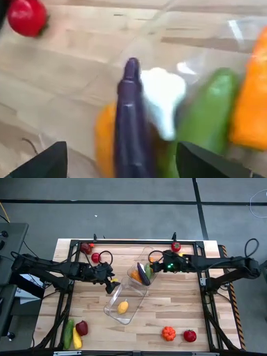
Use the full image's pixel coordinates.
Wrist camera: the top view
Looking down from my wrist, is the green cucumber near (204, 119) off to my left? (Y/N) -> N.
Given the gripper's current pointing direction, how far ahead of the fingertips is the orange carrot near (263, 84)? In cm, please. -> 12.0 centimeters.
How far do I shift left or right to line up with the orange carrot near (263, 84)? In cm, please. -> Right 13.0 centimeters.
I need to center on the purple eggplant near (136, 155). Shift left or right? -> Right.
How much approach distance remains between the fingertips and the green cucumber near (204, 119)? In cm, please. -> 12.5 centimeters.
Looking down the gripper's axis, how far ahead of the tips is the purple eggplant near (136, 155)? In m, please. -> 0.103 meters.
